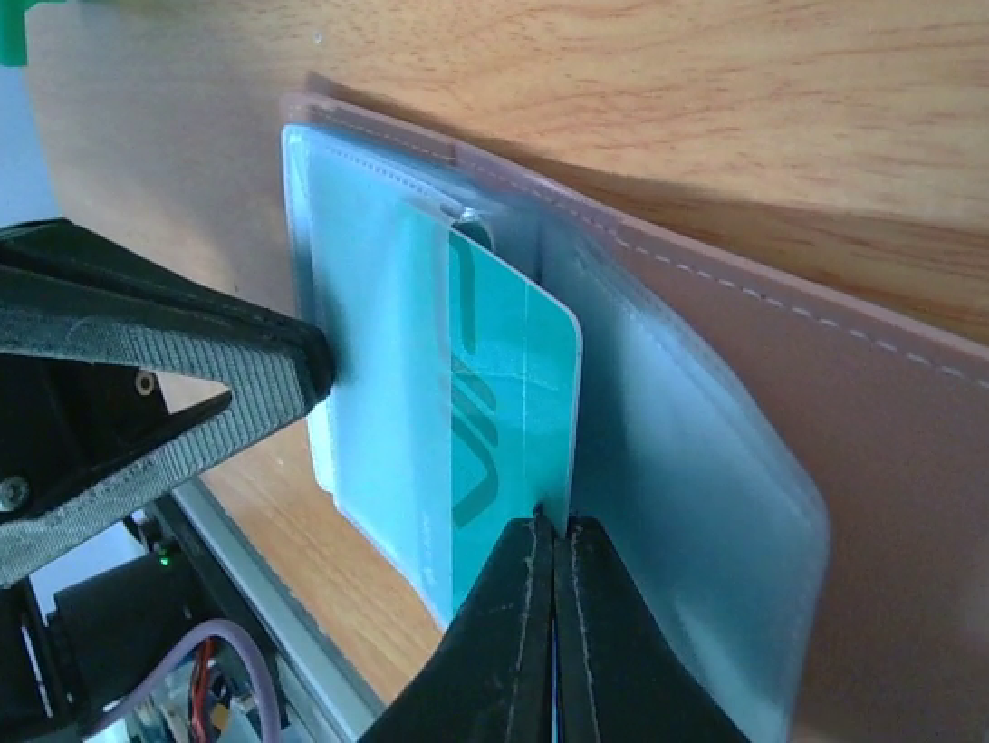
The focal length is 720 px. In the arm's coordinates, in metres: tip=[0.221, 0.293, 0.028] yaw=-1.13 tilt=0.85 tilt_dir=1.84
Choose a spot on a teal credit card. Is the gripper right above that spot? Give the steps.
Teal credit card: pixel (515, 339)
Spot straight below the gripper: (619, 517)
Error right in the picture ≈ -0.015 m
Error up in the picture ≈ 0.025 m
Picture right, in the arm's axes = (cos(yaw), sin(yaw)) = (cos(-1.13), sin(-1.13)) = (0.427, -0.904)
Picture up, in the arm's axes = (-sin(yaw), cos(yaw)) = (0.904, 0.427)
Move = error right · picture right + error up · picture up = -0.015 · (0.427, -0.904) + 0.025 · (0.904, 0.427) = (0.016, 0.024) m
Target = tip + move = (0.221, 0.293) + (0.016, 0.024) = (0.237, 0.317) m
Length of the move = √(0.016² + 0.024²) = 0.029 m
Lined up (within 0.02 m)? 0.029 ≥ 0.02, so no
